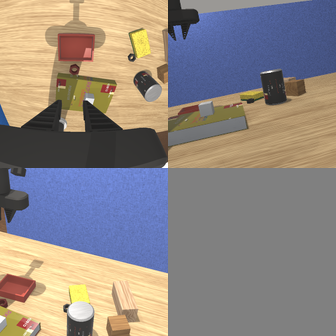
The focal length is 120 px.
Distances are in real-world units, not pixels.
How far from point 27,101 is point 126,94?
444 millimetres

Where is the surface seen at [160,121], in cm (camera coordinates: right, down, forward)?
(51.2, 24.8, 62.5)

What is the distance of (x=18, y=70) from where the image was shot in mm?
396

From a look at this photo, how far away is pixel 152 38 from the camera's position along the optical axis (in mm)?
359

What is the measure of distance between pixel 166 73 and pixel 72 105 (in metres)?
0.40

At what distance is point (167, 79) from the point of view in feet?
1.29

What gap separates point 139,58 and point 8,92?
56.7 cm

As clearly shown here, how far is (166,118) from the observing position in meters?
0.62

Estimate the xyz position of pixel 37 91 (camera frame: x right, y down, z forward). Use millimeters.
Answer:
(-189, 30, 450)

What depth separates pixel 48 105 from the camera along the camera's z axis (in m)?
0.49

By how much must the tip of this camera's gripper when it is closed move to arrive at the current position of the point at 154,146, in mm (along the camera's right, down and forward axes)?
(64, 21, -74)

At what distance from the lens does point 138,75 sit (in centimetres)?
41.5

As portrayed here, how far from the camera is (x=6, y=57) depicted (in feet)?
1.20

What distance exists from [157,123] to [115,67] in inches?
21.00

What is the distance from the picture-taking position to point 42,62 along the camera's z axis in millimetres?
388

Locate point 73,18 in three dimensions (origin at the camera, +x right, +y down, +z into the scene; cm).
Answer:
(-2.9, -20.2, 31.9)

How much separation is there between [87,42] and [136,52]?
16.9 centimetres

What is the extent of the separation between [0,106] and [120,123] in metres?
0.65

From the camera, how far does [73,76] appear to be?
0.41m
